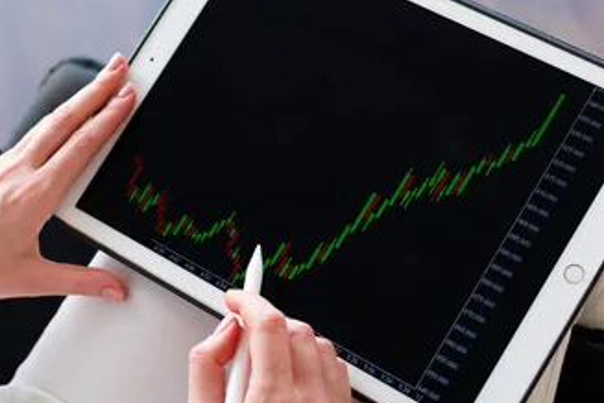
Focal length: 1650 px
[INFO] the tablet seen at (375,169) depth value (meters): 1.01
